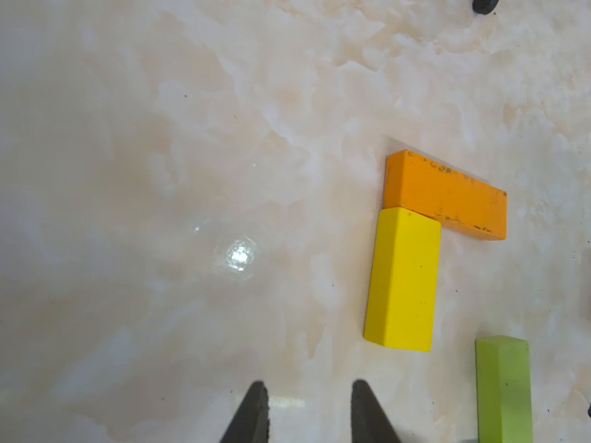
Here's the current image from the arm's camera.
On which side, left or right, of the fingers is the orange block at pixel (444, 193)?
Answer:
right
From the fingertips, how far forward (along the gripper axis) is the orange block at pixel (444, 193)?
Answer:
9.6 centimetres
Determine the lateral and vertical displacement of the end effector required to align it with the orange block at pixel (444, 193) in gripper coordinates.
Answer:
right by 7.0 centimetres, up by 2.2 centimetres
